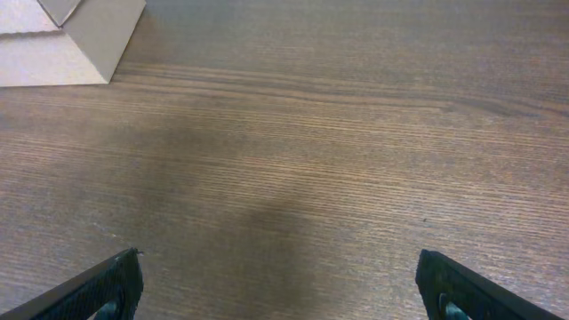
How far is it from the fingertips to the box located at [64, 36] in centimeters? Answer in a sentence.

From the fingertips, the distance to the box comes to 25.9 cm.

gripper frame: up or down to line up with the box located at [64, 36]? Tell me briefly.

It's up.

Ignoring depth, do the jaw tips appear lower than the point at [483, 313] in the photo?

No.

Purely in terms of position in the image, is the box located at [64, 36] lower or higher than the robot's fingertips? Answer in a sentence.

The box located at [64, 36] is higher in the image.

